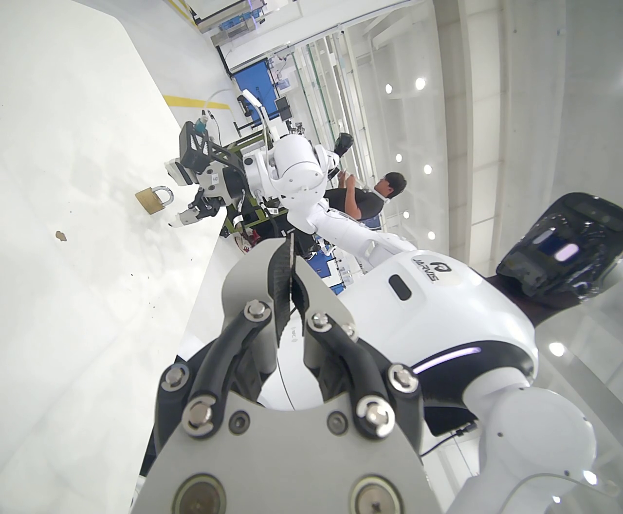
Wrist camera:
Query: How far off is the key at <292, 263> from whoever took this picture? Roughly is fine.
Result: roughly 12 cm
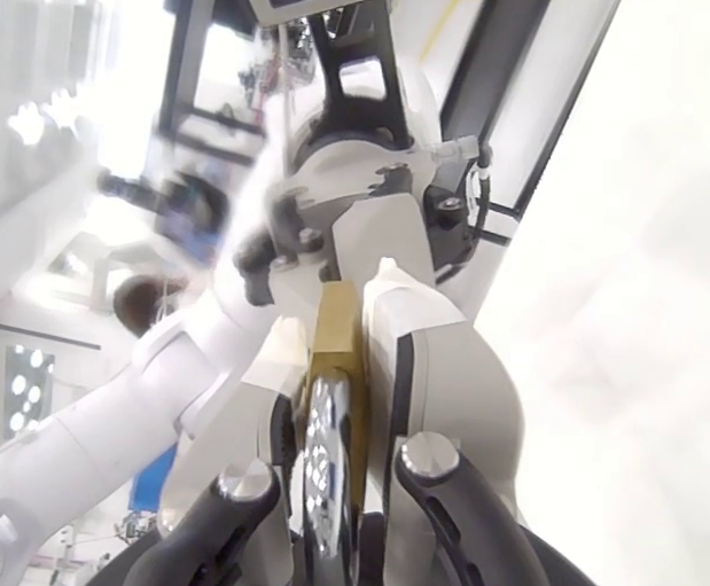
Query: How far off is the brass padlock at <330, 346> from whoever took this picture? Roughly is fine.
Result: roughly 11 cm
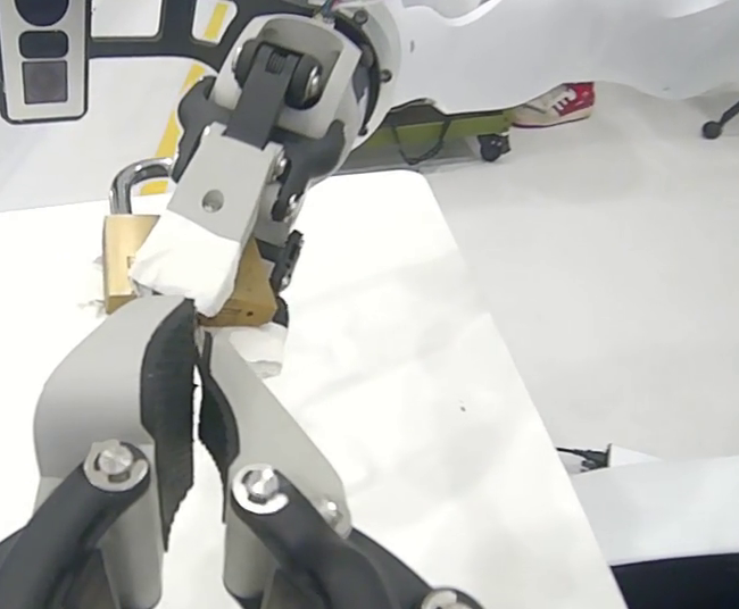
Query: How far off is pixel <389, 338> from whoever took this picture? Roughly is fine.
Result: roughly 50 cm
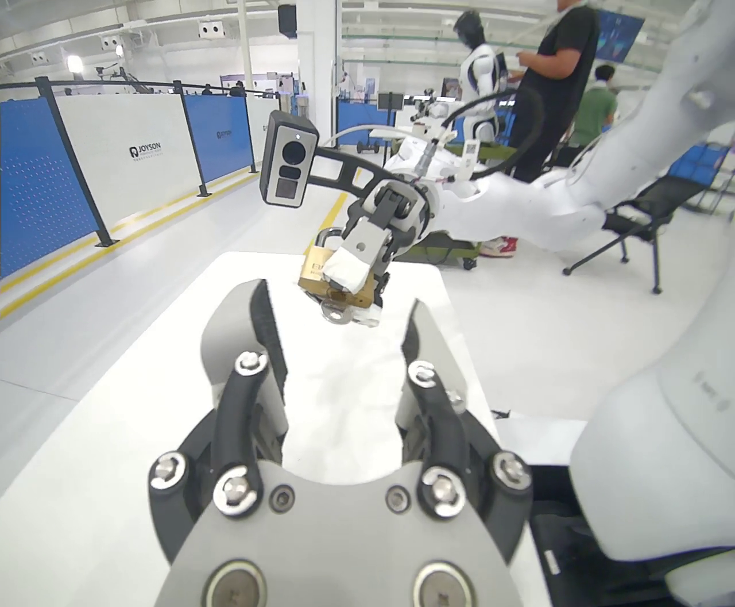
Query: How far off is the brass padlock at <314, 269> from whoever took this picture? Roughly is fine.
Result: roughly 16 cm
